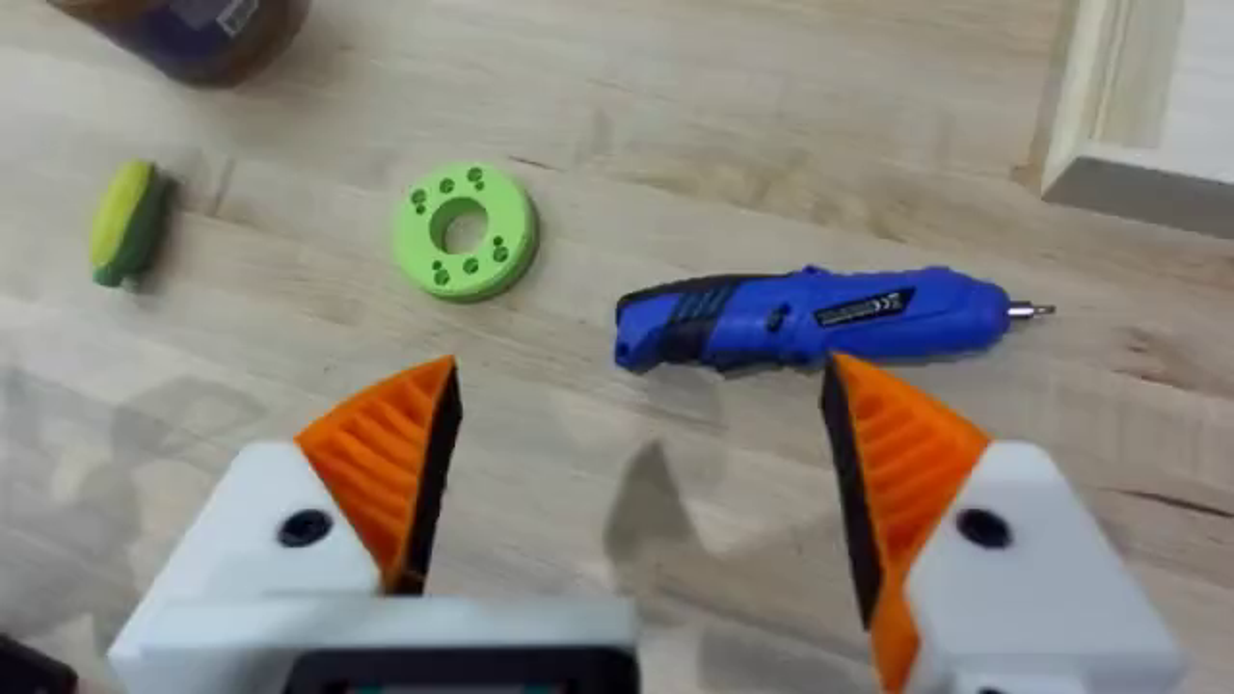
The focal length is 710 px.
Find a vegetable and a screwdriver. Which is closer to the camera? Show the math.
Vegetable: at (126, 220), depth ≈ 46.3 cm
Screwdriver: at (810, 317), depth ≈ 36.2 cm
Comparison: 36.2 < 46.3
Closer to the camera: screwdriver
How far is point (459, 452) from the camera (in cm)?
41.7
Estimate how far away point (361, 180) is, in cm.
47.6
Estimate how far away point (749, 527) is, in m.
0.38
